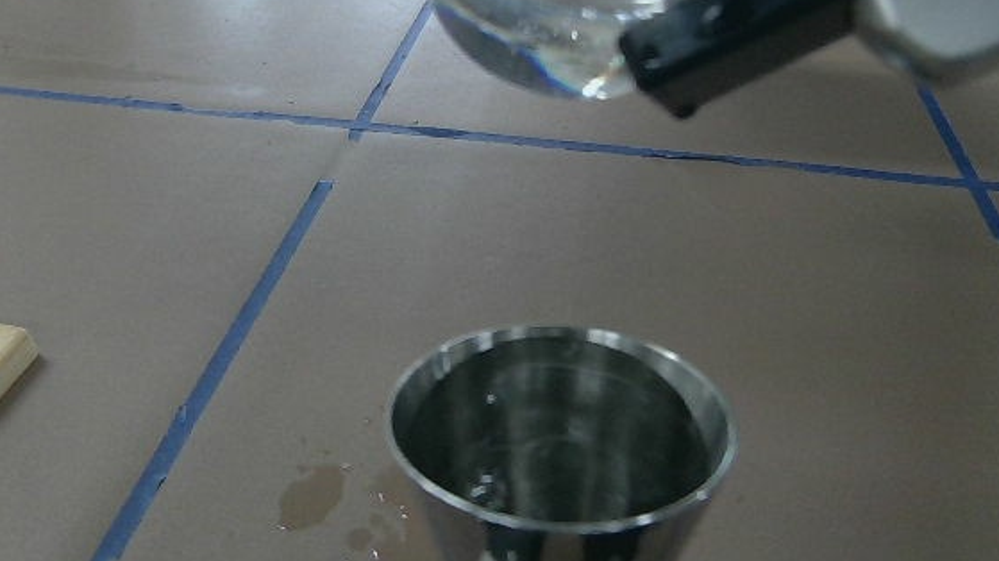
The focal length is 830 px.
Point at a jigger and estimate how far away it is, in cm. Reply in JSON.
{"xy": [567, 452], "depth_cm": 13.3}
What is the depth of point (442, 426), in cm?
12.9
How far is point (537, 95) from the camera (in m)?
0.61
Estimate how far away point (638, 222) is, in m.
0.49
